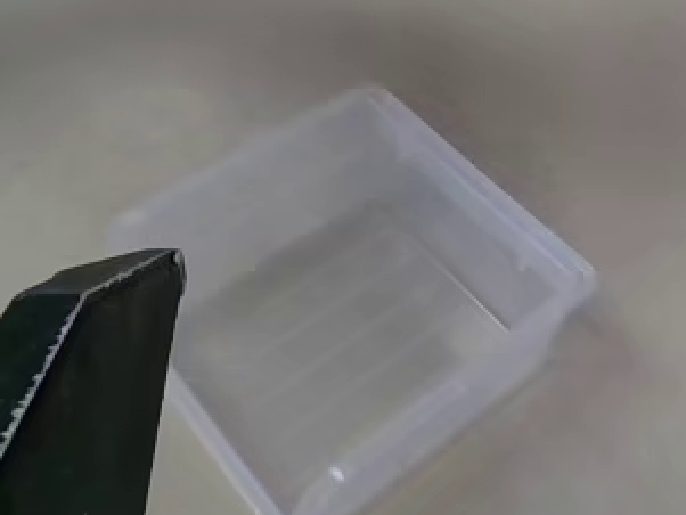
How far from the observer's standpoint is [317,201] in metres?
0.29

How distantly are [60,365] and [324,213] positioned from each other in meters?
0.23

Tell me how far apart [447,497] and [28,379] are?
0.629ft

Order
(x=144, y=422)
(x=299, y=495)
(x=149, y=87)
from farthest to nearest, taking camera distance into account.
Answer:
(x=149, y=87) → (x=299, y=495) → (x=144, y=422)

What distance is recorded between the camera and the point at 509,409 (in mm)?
259

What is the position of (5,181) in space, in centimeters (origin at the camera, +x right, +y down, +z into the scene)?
(-11.6, -2.7, 31.4)

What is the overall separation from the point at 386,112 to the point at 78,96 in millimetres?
127

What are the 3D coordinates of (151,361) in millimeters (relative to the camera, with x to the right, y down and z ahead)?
(-19, 10, 94)

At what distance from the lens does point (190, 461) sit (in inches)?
9.92

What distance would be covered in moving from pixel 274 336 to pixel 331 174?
0.05 meters

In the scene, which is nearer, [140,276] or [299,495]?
[140,276]

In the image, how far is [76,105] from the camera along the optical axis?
0.33 meters

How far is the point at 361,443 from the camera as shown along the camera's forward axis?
0.25m

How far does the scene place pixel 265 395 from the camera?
0.861ft

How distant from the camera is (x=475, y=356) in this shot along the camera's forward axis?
0.876ft

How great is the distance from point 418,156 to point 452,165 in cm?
1.4

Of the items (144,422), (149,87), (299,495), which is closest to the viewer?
(144,422)

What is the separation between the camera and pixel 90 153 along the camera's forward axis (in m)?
0.32

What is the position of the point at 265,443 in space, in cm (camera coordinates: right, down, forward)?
(-2.1, 5.1, 25.3)

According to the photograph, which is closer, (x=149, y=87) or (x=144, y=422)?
(x=144, y=422)

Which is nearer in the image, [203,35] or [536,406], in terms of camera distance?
[536,406]

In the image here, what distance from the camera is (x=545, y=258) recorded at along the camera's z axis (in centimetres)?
25.5
